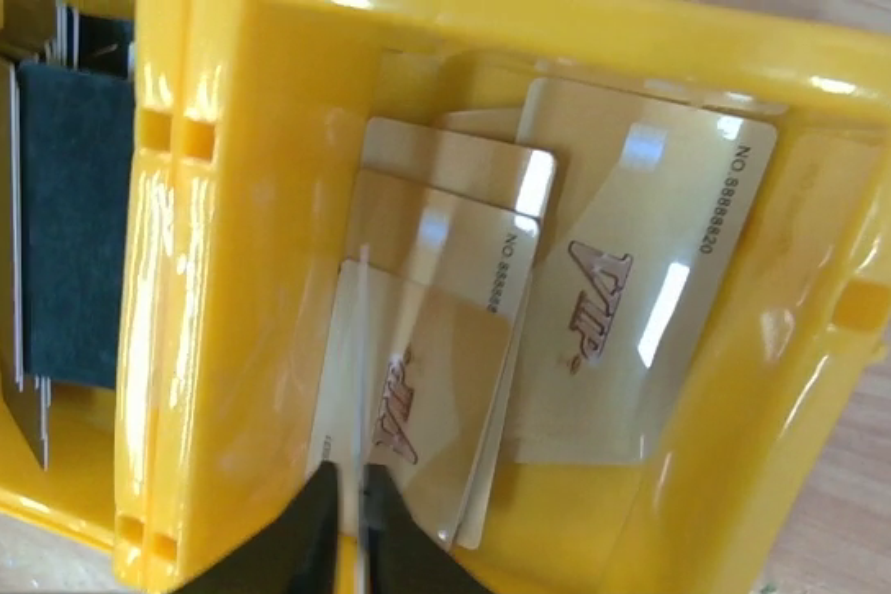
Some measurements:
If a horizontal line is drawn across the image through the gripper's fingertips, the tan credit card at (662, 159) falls above it.
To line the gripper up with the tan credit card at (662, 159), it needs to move 7.1 centimetres right.
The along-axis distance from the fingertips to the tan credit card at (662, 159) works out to 6.6 centimetres.
